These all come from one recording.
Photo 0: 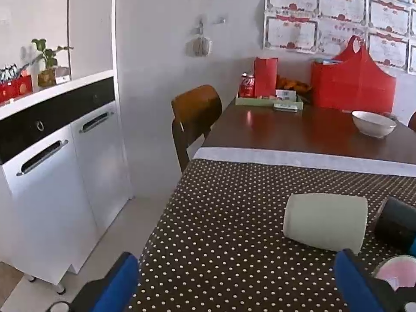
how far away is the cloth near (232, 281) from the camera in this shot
0.307 meters
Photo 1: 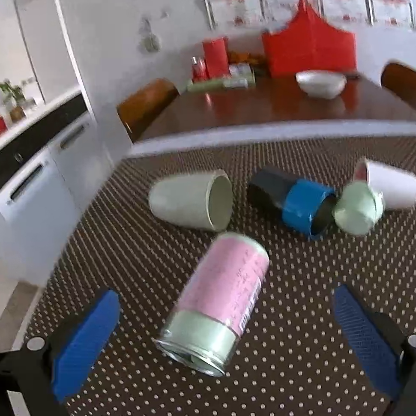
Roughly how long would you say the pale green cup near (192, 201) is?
0.128 meters
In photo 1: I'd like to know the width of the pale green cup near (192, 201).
0.078 meters
